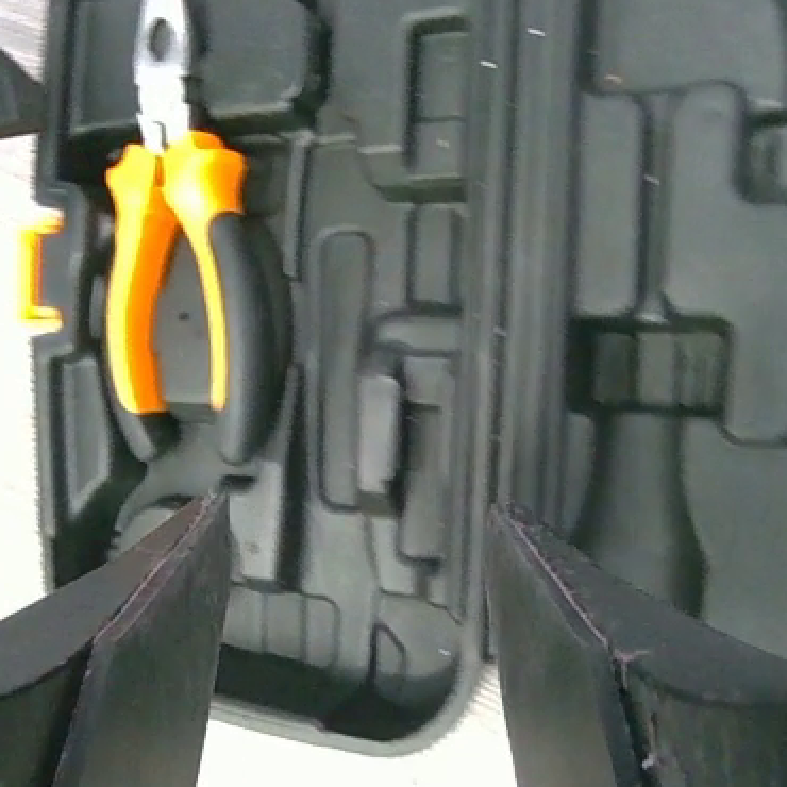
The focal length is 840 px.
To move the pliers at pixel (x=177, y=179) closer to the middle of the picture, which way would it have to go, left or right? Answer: right
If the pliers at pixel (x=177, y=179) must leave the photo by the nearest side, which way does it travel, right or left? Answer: left
